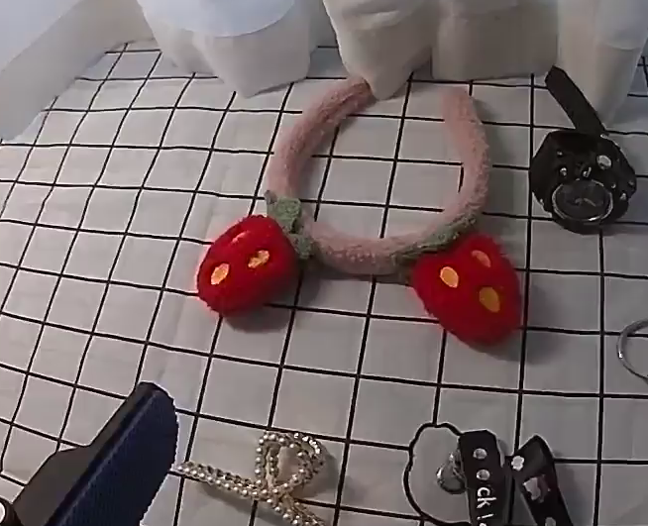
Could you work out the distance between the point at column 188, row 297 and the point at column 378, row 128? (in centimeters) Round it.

18 cm

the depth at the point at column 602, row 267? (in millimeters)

344 mm

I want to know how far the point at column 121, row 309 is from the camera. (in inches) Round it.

16 in

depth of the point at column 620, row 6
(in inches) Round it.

12 in

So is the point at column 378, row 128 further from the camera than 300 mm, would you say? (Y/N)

Y

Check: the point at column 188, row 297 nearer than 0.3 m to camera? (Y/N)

N

